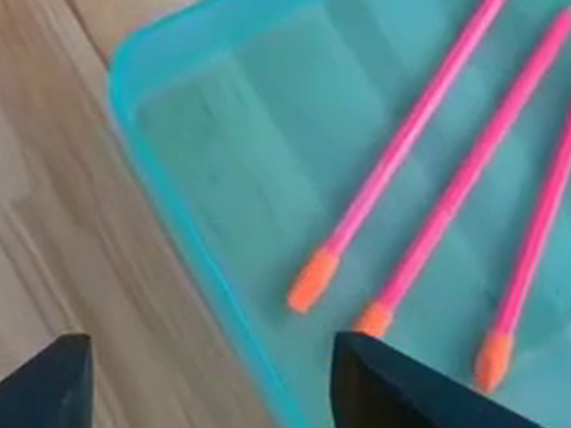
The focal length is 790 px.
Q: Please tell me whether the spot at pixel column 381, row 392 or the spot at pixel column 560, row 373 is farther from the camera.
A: the spot at pixel column 560, row 373
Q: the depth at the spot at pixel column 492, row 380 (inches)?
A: around 13.1 inches
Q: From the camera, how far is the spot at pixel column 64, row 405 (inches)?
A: around 3.1 inches
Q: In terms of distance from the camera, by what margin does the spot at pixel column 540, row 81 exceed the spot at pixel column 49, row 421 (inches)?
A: around 11.1 inches
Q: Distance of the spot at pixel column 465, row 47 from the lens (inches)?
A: around 13.5 inches
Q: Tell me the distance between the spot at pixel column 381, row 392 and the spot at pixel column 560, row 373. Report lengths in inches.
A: around 11.0 inches
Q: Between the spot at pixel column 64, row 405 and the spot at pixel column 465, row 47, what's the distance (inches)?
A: around 11.6 inches
